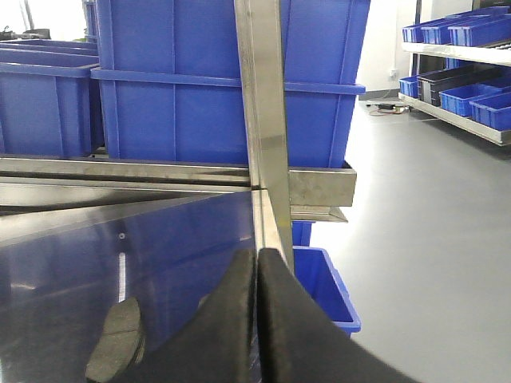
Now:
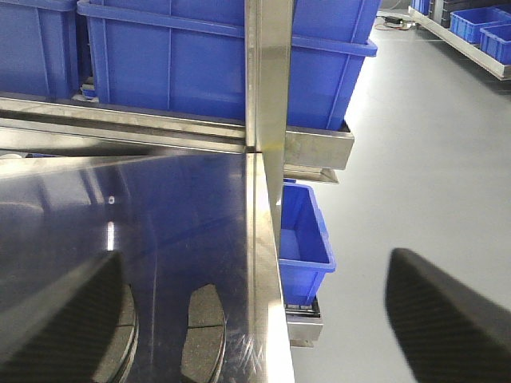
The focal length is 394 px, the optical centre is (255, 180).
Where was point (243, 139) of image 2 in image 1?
[248, 182]
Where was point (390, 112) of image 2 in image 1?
[396, 185]
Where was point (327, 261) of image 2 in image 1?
[351, 320]
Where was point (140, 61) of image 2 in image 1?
[148, 118]
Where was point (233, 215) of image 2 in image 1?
[241, 237]
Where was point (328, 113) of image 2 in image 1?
[328, 152]
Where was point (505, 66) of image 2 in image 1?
[501, 132]
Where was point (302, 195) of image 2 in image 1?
[316, 257]
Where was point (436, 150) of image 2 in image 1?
[449, 215]
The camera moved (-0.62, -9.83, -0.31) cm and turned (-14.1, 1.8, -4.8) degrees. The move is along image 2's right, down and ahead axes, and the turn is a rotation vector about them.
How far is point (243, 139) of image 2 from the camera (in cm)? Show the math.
Same point in image 1: (248, 182)
Lens distortion: small
With the camera's turn undone = (248, 182) rotated by (14.1, -1.8, 4.8) degrees = (239, 82)
Disparity in y = 82 - 139 = -57 px
Pixels from centre = 82 - 180 = -98 px
Depth = (focal length · move down - pixels from centre · move ahead) / disparity = (394 · (-9.83) - (-98) · (-0.31)) / (-57) = (-3873.02 - 30.38) / (-57) = -3903.4 / (-57) = 68.5 cm
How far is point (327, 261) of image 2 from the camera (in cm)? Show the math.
Same point in image 1: (351, 320)
Lens distortion: small
With the camera's turn undone = (351, 320) rotated by (14.1, -1.8, 4.8) degrees = (326, 224)
Disparity in y = 224 - 261 = -37 px
Pixels from centre = 224 - 180 = 44 px
Depth = (focal length · move down - pixels from centre · move ahead) / disparity = (394 · (-9.83) - 44 · (-0.31)) / (-37) = (-3873.02 - (-13.64)) / (-37) = -3859.38 / (-37) = 104.3 cm
